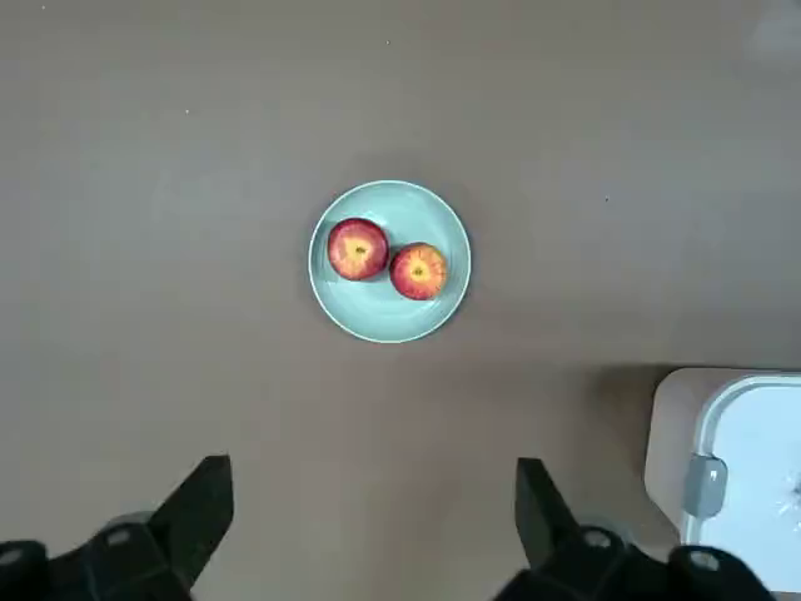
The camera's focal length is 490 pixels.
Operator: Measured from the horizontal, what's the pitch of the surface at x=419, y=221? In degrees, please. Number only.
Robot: 7
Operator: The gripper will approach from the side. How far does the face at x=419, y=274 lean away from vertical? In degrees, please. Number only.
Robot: 87
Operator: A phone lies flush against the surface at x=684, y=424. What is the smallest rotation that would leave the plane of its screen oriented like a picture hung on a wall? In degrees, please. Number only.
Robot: 11
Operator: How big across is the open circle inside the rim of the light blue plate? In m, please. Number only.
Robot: 0.185
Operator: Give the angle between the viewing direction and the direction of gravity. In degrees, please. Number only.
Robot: 6
